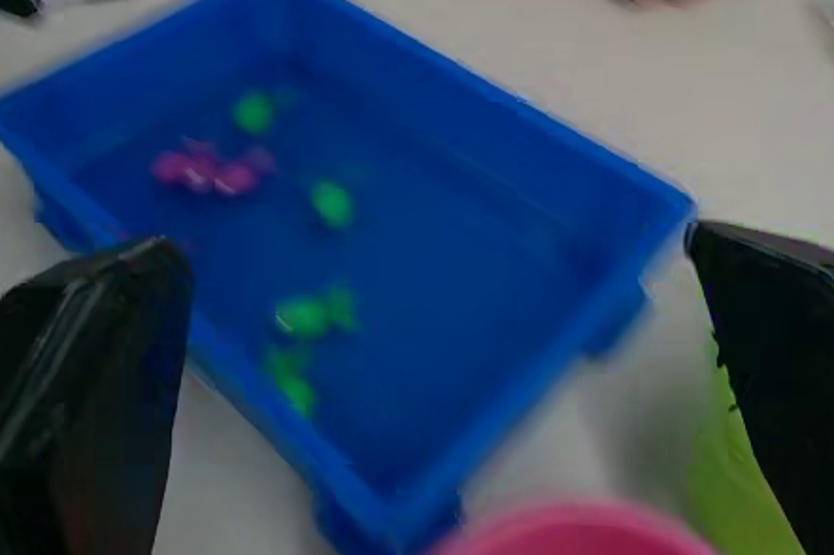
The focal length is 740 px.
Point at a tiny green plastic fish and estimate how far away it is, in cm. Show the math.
Location: (302, 316)
Endpoints: (276, 323), (352, 307)
Size in pixels = √((352 - 276)² + (323 - 307)²) = 78 px
Physical size ≈ 3.5 cm
Depth = focal length · physical size / size in pixels = 740 · 3.5 / 78 = 33.2 cm
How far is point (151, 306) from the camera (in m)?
0.08
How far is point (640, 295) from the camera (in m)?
0.32
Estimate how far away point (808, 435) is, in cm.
7.3
